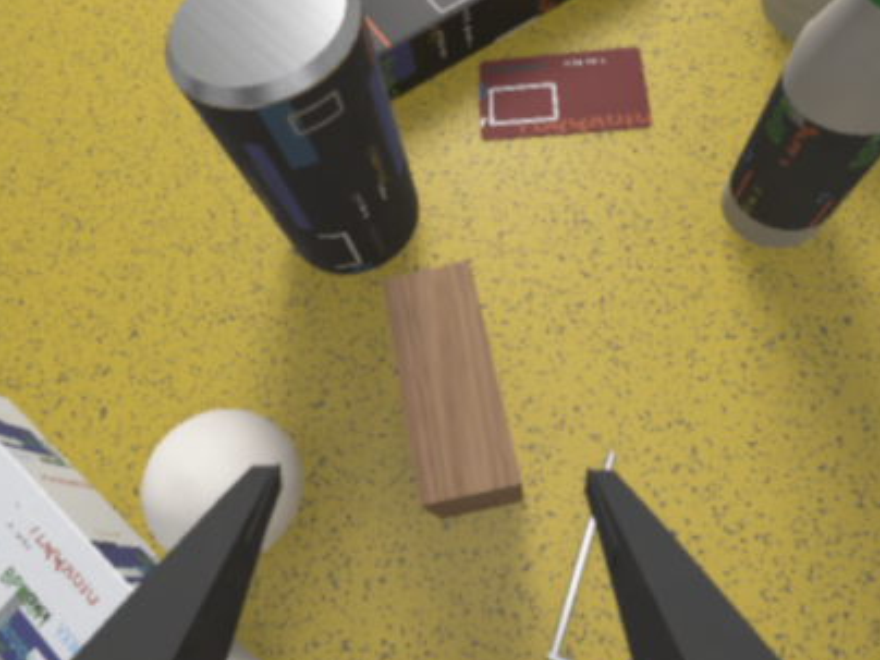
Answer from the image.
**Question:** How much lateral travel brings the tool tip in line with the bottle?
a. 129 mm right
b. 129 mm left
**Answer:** a

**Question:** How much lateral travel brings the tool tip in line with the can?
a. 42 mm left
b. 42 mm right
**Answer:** a

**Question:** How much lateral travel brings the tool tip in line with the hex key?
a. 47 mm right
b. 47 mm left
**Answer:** a

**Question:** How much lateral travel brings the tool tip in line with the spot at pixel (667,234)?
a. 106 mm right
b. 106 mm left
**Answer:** a

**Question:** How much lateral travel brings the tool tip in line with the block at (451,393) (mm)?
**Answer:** 5 mm right

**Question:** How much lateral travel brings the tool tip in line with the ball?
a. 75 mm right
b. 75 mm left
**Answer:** b

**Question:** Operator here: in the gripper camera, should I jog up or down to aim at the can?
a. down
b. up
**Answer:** b

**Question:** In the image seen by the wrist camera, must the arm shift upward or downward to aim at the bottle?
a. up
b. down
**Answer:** a

